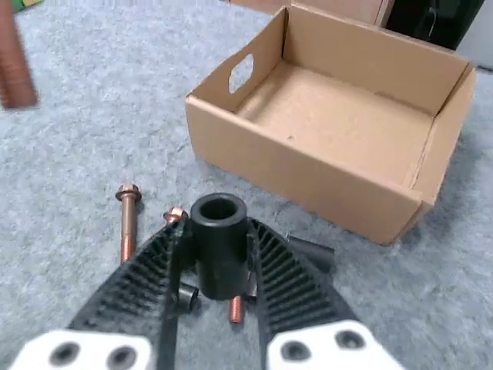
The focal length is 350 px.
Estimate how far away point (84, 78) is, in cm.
40.6
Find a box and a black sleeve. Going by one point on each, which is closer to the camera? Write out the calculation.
Box: pixel (300, 174), depth ≈ 26.1 cm
Black sleeve: pixel (219, 232), depth ≈ 12.2 cm
Compare the depths: 12.2 < 26.1
Answer: black sleeve
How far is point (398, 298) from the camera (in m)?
0.242
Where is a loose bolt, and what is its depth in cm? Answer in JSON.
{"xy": [126, 220], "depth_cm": 27.8}
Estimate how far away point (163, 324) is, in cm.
8.6
